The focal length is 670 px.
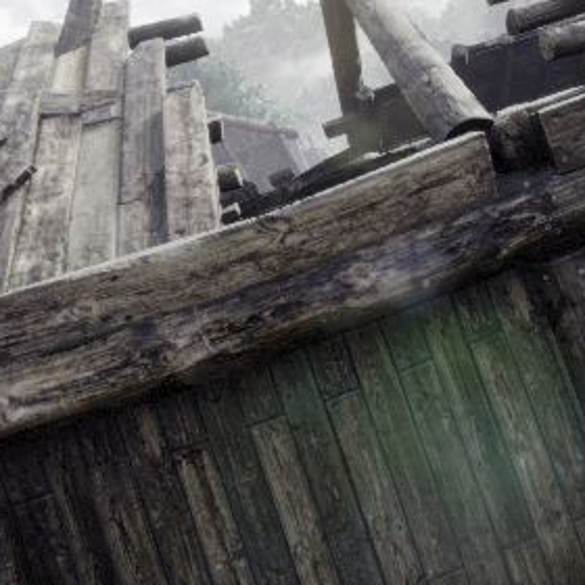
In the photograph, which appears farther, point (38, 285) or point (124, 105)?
point (124, 105)

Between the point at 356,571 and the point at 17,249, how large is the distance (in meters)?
3.42

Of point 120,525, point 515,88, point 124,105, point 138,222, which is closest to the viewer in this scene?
point 120,525

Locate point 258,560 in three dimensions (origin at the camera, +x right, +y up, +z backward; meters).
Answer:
(-0.17, -1.57, -4.32)

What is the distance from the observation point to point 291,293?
4.02m

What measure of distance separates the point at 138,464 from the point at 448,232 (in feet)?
7.53

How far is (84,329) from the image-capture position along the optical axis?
4.17 m

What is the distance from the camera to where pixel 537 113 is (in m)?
3.88

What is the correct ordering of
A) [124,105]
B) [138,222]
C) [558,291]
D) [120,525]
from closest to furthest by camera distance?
1. [558,291]
2. [120,525]
3. [138,222]
4. [124,105]

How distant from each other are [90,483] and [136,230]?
1.89 m

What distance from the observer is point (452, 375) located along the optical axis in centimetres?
413

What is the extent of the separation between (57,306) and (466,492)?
8.83 ft

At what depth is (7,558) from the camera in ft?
14.0

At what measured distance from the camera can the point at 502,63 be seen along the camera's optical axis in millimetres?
10807

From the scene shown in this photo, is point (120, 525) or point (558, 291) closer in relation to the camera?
point (558, 291)

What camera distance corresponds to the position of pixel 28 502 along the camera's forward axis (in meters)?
4.32

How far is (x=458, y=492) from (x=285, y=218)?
1978 millimetres

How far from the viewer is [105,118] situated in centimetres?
641

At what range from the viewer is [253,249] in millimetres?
4047

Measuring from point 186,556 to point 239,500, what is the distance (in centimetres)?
44

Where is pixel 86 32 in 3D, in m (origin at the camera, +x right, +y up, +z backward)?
(-2.30, 2.97, -7.55)

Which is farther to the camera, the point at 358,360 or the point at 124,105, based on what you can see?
the point at 124,105

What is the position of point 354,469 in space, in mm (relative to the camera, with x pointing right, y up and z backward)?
(399, -1040, -4228)
